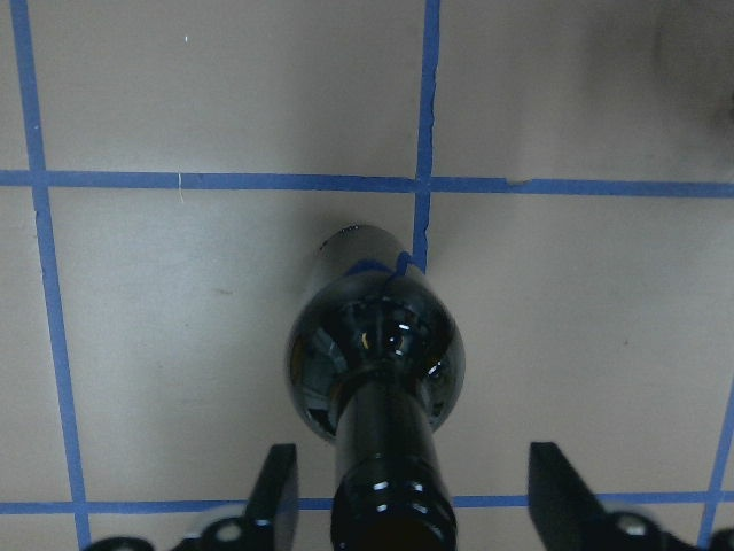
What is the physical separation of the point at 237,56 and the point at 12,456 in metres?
0.319

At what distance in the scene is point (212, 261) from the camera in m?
0.347

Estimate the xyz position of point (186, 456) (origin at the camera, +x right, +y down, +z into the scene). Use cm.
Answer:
(-13.4, 13.1, 38.2)

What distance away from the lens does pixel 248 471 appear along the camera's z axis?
1.273 ft

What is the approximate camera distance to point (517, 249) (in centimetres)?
35.6

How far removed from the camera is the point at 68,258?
0.342 metres

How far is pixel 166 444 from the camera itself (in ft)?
1.243

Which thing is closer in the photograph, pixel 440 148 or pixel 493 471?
pixel 440 148

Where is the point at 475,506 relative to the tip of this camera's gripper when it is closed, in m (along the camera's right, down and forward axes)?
(0.067, 0.119, 0.245)

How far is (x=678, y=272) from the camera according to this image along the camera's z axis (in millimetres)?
366

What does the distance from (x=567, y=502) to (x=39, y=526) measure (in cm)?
41.8

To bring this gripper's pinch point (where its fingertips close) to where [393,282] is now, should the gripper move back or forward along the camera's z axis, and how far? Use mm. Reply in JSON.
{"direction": "forward", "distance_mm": 45}

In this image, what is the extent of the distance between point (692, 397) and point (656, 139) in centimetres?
19.3

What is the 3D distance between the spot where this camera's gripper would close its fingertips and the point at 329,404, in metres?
0.036

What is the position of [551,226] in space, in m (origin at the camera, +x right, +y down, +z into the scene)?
(0.119, -0.032, 0.353)

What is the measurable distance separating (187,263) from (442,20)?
8.66 inches

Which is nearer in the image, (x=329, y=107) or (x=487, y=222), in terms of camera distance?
(x=329, y=107)

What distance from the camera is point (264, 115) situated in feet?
1.069

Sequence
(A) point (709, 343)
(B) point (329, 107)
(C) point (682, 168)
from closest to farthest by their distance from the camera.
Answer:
(B) point (329, 107), (C) point (682, 168), (A) point (709, 343)

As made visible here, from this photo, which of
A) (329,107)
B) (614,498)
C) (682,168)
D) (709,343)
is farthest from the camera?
(614,498)

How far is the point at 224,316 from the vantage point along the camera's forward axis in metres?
0.357

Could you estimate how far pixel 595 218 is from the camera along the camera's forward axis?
13.92 inches

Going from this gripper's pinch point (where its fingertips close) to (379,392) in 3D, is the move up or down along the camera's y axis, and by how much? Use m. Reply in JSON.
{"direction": "up", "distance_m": 0.023}

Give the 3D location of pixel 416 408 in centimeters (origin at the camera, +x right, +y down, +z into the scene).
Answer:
(1.3, 3.9, 15.5)

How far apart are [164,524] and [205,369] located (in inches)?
5.16

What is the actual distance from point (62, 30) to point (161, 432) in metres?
0.265
